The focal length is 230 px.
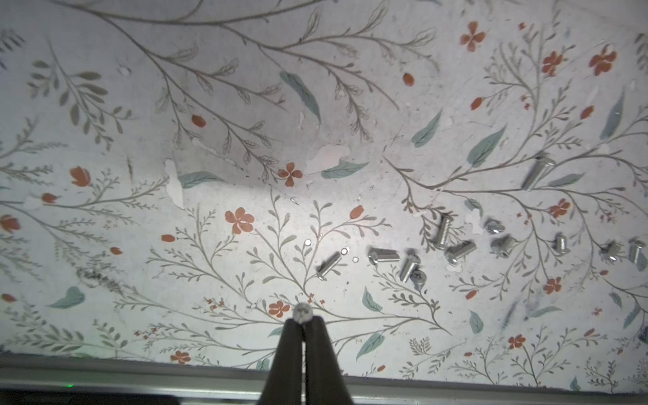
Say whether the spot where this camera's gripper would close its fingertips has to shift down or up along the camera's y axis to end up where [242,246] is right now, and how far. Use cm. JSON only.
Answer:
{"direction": "up", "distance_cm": 2.1}

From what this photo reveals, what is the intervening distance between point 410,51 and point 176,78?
0.438 ft

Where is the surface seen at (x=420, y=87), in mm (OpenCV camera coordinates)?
(67, -66, 139)

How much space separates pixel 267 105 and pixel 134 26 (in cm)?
7.4

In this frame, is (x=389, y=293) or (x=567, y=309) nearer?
(x=389, y=293)

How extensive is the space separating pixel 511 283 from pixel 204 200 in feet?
0.841

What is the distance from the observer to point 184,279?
16.6cm

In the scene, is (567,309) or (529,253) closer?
(529,253)

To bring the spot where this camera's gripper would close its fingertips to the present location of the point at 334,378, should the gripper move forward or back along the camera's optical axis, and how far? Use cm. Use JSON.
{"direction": "back", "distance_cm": 3.3}

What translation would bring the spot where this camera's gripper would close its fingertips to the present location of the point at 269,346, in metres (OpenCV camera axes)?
(-0.035, 0.064, 0.098)

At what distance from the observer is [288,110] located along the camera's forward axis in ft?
0.448

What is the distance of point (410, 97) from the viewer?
0.140 meters

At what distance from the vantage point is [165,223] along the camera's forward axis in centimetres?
15.2

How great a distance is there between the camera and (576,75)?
0.145m

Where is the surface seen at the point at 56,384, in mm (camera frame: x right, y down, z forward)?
(-204, 138, 182)

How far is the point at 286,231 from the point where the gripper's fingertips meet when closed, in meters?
0.075

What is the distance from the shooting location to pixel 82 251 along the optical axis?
0.153m

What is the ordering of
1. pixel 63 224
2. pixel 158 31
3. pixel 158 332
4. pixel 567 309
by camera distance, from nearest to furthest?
pixel 158 31 < pixel 63 224 < pixel 158 332 < pixel 567 309

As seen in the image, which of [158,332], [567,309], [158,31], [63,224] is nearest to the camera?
[158,31]

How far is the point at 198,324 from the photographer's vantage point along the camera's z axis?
180mm

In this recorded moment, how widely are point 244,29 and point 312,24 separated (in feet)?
0.120

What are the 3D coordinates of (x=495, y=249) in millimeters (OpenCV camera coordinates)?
(146, 35, 179)

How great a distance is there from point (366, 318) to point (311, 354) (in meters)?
0.139

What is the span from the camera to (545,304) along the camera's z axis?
0.208 m

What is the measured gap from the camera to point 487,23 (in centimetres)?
13.1

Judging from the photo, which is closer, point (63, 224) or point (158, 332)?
point (63, 224)

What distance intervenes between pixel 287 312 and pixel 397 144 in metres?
0.145
